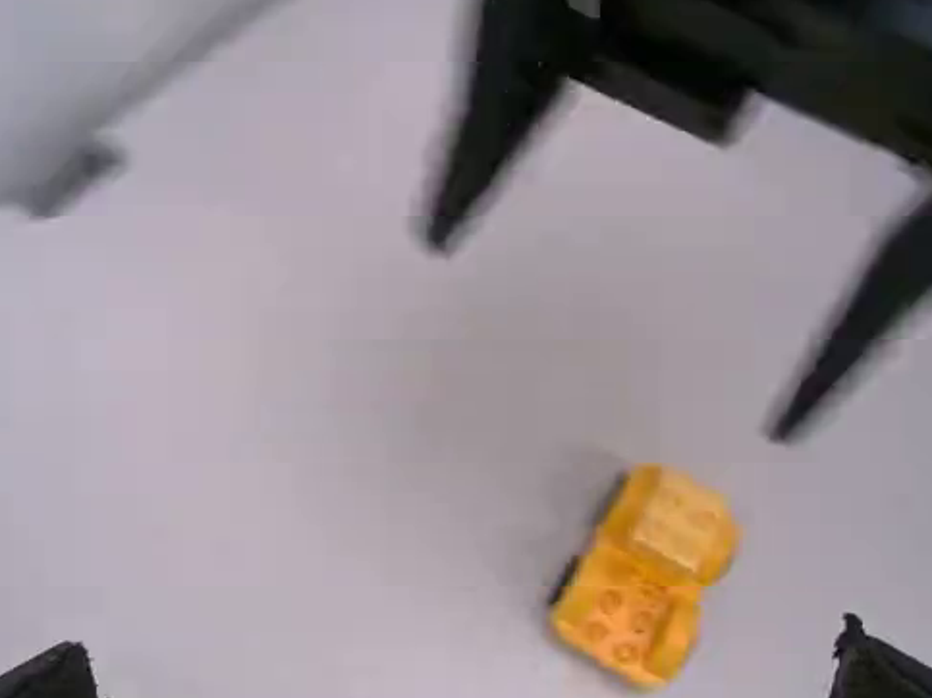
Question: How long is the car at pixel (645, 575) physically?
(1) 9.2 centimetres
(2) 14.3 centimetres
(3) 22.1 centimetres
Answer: 1

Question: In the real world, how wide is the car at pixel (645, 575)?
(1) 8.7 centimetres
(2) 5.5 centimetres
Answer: 2

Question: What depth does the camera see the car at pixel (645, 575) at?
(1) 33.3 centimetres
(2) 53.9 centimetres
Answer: 1

